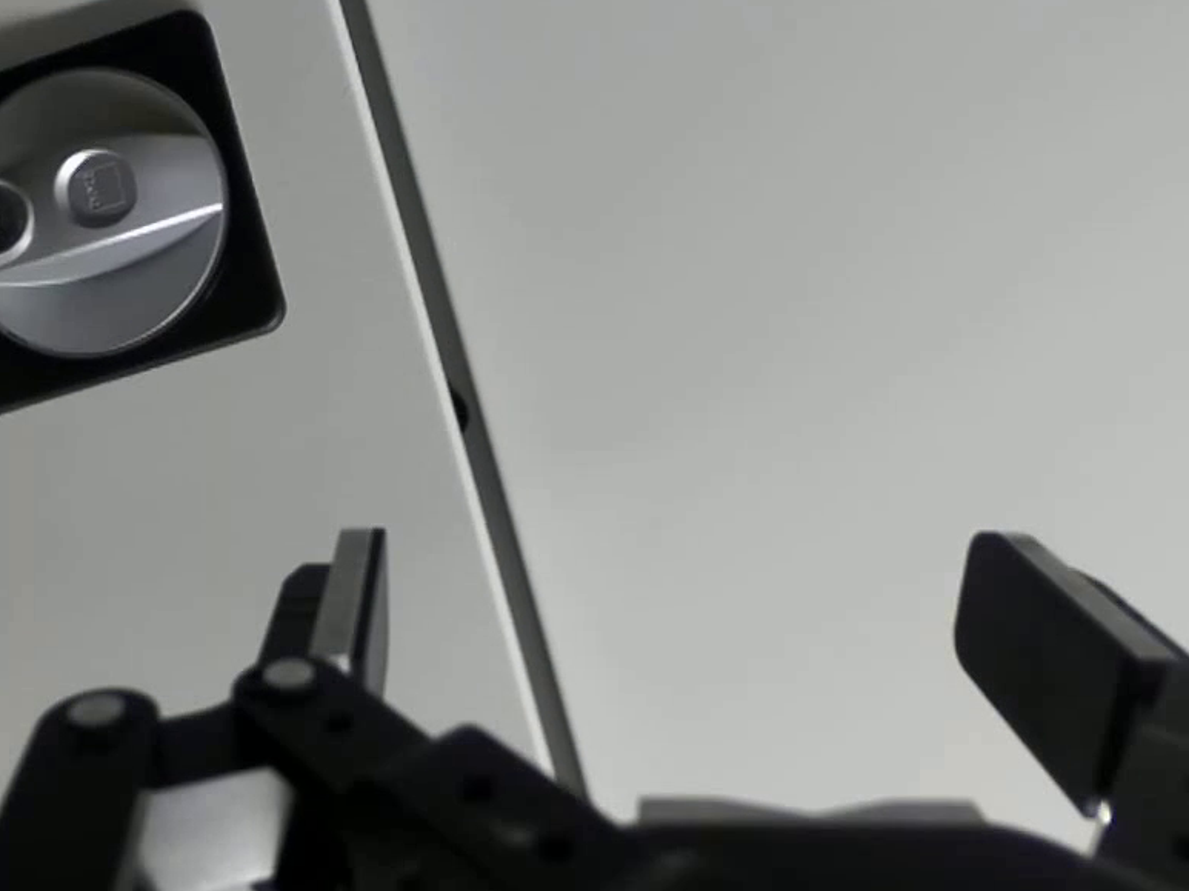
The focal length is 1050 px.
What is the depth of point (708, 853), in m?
0.086
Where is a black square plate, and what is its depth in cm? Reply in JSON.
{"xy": [94, 216], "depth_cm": 26.7}
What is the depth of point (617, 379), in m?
0.271
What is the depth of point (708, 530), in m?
0.269
